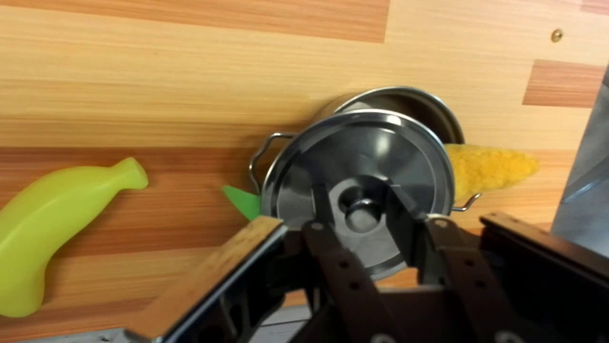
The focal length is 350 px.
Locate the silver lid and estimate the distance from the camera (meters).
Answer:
(361, 143), 0.160 meters

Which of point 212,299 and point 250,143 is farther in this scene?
point 250,143

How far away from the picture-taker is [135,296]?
21.9 centimetres

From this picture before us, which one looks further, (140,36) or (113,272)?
(113,272)

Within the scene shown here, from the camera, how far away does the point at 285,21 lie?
18.6 cm

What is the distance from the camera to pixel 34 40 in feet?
0.527

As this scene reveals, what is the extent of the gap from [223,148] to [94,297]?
0.122 metres

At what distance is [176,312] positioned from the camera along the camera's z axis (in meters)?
0.080

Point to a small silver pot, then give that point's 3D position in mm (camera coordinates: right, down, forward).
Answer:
(404, 93), at (58, -46, 205)

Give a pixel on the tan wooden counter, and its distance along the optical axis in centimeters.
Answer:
(190, 95), 18.7 centimeters

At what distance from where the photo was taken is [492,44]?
8.74 inches

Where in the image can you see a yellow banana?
(53, 218)

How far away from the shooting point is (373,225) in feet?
0.430

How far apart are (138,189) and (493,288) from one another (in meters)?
0.180

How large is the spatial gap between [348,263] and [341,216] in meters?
0.060

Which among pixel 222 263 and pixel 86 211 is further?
pixel 86 211

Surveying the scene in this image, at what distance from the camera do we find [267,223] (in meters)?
0.122

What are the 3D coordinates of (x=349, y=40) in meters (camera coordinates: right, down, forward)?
(0.025, -0.075, 0.198)

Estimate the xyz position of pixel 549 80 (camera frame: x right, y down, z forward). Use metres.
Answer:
(0.171, -0.065, 0.244)

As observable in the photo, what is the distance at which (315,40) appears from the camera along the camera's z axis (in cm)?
19.3

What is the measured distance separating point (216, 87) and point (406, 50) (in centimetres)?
11.4
